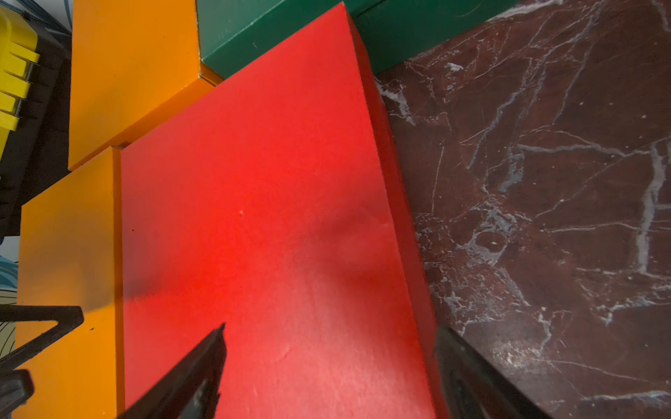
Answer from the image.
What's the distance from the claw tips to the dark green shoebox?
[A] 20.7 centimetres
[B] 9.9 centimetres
A
